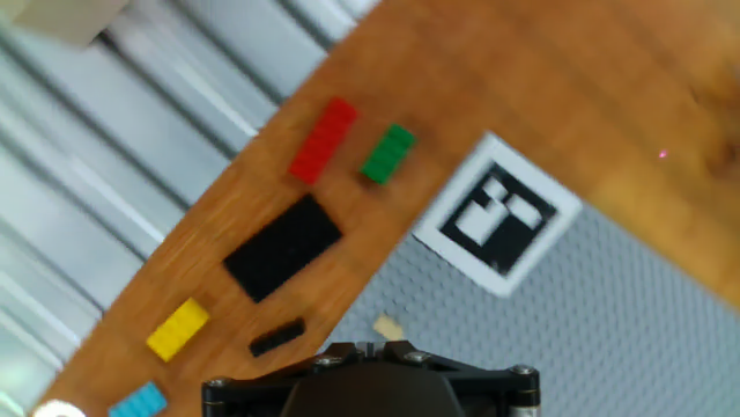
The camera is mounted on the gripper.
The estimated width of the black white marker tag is 6.7 cm.
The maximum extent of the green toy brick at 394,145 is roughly 3.2 cm.
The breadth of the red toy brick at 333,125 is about 1.5 cm.
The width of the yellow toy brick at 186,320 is 1.6 cm.
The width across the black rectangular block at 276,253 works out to 3.1 cm.
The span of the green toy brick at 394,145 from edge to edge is 1.6 cm.
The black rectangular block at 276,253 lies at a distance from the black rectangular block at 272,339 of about 5.0 cm.
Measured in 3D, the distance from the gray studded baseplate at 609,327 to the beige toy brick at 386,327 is 12.9 cm.
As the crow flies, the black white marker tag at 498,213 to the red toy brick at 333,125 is 10.4 cm.
